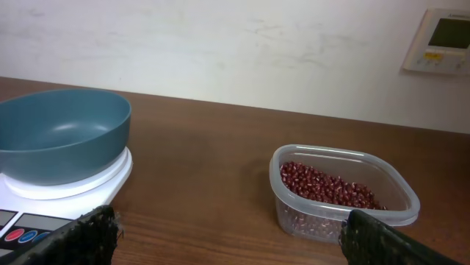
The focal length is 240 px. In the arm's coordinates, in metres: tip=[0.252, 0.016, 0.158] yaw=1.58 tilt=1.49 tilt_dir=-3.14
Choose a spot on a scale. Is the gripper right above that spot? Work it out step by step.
Scale: at (38, 207)
Spot straight below the gripper: below the picture
Offset right in the picture ≈ -0.212 m
Offset up in the picture ≈ 0.125 m
Picture right, in the arm's axes = (cos(yaw), sin(yaw)) = (cos(1.58), sin(1.58)) = (-0.009, 1.000)
Picture up, in the arm's axes = (-sin(yaw), cos(yaw)) = (-1.000, -0.009)
Move = offset right × picture right + offset up × picture up = -0.212 × (-0.009, 1.000) + 0.125 × (-1.000, -0.009) = (-0.123, -0.213) m
Goal = tip + move = (0.252, 0.016) + (-0.123, -0.213) = (0.129, -0.197) m
Distance to move = √((-0.123)² + (-0.213)²) = 0.246 m
Lined up (within 0.02 m)? 0.246 ≥ 0.02, so no
